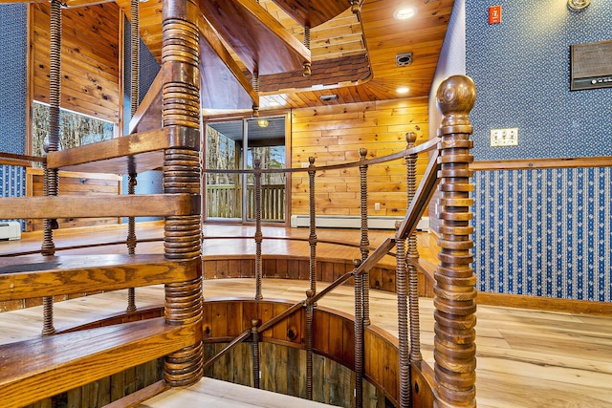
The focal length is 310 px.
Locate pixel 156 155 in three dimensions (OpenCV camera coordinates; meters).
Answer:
(-0.51, -0.17, 1.04)

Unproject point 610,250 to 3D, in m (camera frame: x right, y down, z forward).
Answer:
(1.83, 0.28, 1.84)

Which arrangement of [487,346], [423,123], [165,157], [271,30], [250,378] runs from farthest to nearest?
[423,123] → [250,378] → [487,346] → [271,30] → [165,157]

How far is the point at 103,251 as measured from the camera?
121 inches

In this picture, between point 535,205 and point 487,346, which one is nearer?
point 487,346

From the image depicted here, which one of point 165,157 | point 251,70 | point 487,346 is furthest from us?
point 251,70

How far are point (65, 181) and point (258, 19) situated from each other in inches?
179

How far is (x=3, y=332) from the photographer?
166cm

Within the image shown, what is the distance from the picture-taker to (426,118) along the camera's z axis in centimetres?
475

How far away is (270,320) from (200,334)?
1.11 m

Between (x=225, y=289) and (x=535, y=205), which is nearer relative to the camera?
(x=535, y=205)

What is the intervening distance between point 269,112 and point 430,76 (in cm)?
273

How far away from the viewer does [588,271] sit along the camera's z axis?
1.88m

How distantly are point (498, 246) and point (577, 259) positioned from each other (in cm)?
42

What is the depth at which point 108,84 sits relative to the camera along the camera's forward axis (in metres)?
5.00

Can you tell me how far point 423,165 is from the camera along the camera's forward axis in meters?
4.75

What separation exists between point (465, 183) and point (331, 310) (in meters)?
1.53

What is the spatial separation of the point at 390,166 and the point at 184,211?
14.4 feet

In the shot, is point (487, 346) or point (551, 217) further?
point (551, 217)

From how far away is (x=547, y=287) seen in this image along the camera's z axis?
6.43 feet

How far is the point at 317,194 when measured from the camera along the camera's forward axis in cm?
524

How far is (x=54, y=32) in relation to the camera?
1.25 meters

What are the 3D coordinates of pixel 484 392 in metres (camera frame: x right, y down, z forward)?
(0.65, 0.69, 1.12)
